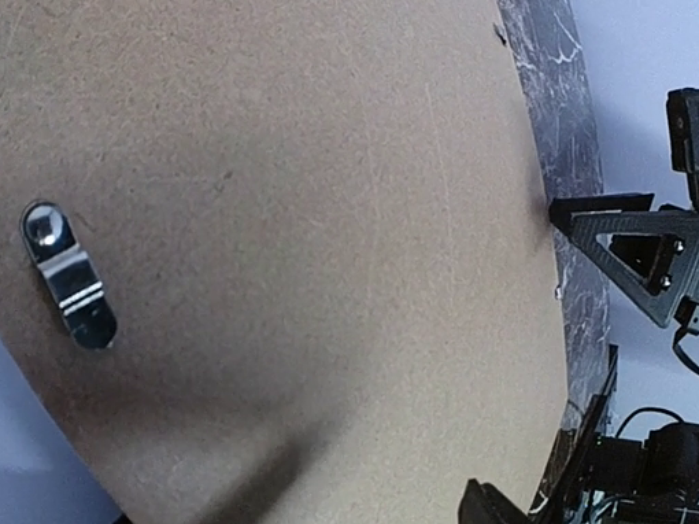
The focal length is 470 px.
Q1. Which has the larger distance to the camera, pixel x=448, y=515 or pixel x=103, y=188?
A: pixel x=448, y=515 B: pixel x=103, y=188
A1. A: pixel x=448, y=515

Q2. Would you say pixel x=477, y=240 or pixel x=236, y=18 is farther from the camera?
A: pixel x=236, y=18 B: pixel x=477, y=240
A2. B: pixel x=477, y=240

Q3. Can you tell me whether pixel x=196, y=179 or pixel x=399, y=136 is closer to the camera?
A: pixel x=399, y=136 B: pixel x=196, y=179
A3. B: pixel x=196, y=179

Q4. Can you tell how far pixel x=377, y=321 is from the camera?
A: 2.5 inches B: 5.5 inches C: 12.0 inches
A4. B: 5.5 inches

